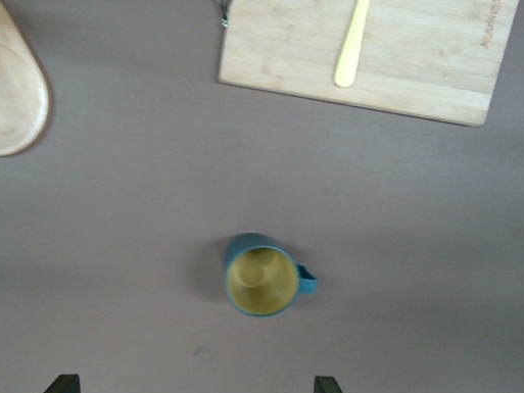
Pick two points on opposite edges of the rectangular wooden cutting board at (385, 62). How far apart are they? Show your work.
Real span ≈ 33.4 cm
Edge pixels: (221, 62), (501, 62)
Apparent span = 501 - 221 = 280 px
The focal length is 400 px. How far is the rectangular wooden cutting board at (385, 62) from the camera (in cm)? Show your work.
Depth = focal length * real span / apparent span = 400 * 33.4 / 280 = 47.7 cm
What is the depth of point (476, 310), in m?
0.552
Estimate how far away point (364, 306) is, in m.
0.544
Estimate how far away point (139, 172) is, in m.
0.494
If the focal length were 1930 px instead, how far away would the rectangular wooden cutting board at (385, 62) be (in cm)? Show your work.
Depth = focal length * real span / apparent span = 1930 * 33.4 / 280 = 230.2 cm
